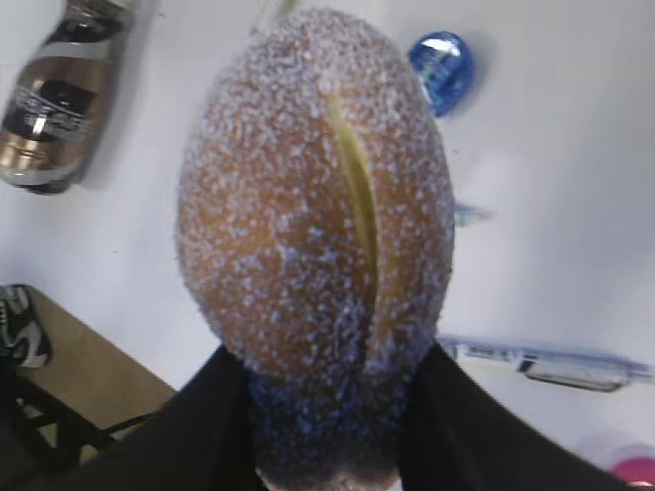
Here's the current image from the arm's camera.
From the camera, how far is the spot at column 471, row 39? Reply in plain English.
The distance between the lens and the spot at column 471, row 39 is 27.9 centimeters.
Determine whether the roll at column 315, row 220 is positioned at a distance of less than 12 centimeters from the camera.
Yes
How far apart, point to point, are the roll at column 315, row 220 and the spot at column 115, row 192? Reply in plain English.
The real-world distance between the roll at column 315, row 220 and the spot at column 115, row 192 is approximately 35.4 centimeters.
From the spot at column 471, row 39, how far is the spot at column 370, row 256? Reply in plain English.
The estimated distance from the spot at column 370, row 256 to the spot at column 471, row 39 is 23.3 centimeters.
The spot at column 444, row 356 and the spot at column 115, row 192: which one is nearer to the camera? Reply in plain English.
When the spot at column 444, row 356 and the spot at column 115, row 192 are compared by distance to the camera, the closer is the spot at column 444, row 356.
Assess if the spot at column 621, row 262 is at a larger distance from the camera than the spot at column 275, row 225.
Yes
